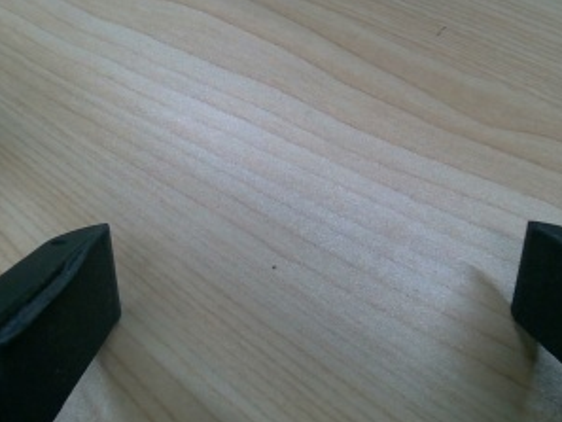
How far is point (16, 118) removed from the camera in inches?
5.55

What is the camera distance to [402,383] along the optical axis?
10.6cm

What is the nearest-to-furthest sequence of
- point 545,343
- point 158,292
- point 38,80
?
point 545,343
point 158,292
point 38,80

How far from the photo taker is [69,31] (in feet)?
0.528

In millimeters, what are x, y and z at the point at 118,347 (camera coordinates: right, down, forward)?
(-43, 36, 108)

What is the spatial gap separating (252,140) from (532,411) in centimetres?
11.0

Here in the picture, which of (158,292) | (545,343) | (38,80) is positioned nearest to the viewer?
(545,343)

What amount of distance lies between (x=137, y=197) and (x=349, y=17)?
112 mm

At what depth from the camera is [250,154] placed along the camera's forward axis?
0.449 ft

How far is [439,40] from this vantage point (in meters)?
0.163

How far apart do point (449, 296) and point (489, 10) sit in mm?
129

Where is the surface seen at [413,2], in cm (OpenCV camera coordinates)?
(5.6, -8.8, 17.4)

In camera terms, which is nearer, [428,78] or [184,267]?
[184,267]

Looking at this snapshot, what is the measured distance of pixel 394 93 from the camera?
0.493 feet

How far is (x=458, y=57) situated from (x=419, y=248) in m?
0.084

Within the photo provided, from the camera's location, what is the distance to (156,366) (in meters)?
0.106

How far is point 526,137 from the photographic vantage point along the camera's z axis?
0.469 ft

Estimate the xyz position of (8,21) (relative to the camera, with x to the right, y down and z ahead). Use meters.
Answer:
(-0.110, -0.076, 0.163)

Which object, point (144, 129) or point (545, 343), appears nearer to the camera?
point (545, 343)

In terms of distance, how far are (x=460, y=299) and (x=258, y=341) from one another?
0.058 metres

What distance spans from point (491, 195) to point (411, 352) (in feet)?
0.190

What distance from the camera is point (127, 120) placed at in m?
0.142

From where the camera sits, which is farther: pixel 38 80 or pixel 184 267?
pixel 38 80
